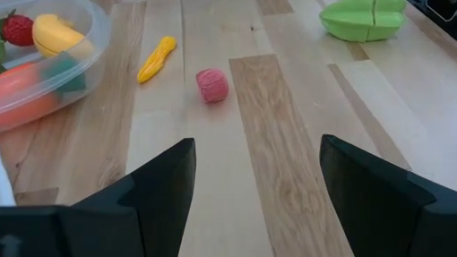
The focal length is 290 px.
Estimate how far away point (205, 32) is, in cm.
32.5
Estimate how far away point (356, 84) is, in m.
0.26
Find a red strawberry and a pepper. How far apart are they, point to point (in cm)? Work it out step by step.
Red strawberry: at (14, 25), depth ≈ 29.2 cm
Pepper: at (151, 67), depth ≈ 27.5 cm
Difference across the image ≈ 15.2 cm
Depth difference = 29.2 − 27.5 = 1.7 cm
Distance = √(difference across the image² + depth difference²) = √(15.2² + 1.7²) = 15.3 cm
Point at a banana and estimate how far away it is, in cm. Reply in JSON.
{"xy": [56, 37], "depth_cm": 26.5}
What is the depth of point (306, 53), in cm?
29.3
